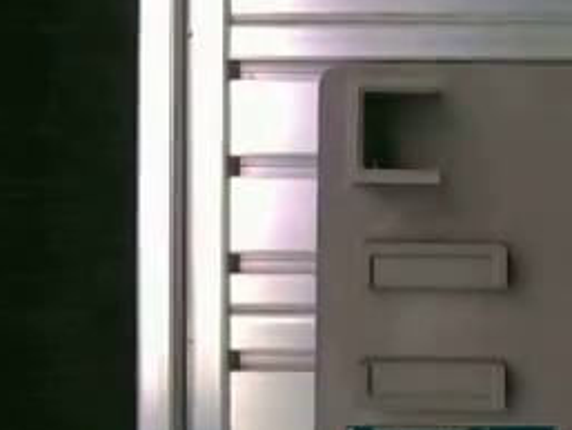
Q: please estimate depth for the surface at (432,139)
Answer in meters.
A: 0.353
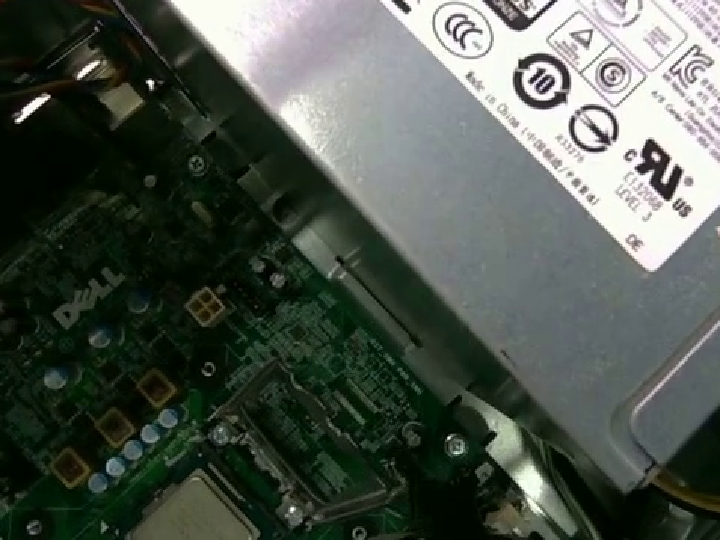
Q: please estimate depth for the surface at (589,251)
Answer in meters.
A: 0.067
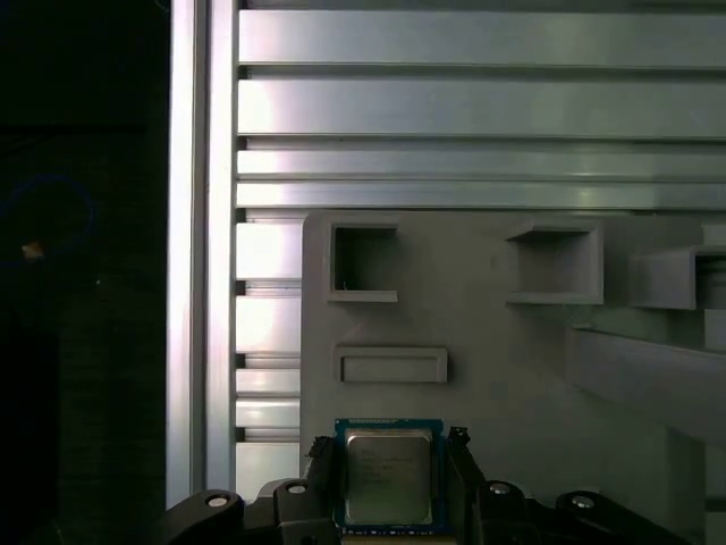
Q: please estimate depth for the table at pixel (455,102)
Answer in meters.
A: 0.249
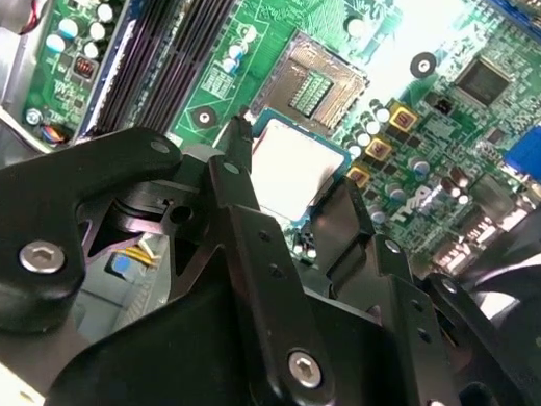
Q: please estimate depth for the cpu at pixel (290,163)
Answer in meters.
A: 0.151
